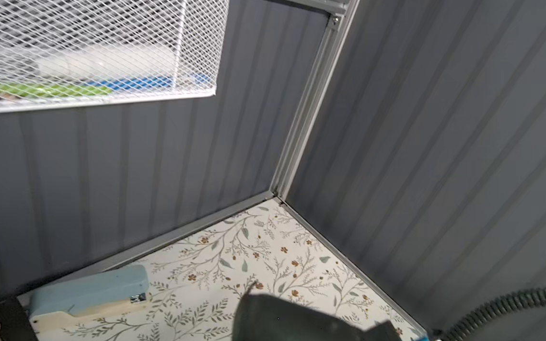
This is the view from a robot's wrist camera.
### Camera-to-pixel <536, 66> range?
49.3 cm

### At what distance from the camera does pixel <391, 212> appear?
71.0 cm

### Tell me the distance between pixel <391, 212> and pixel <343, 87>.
28.5 cm

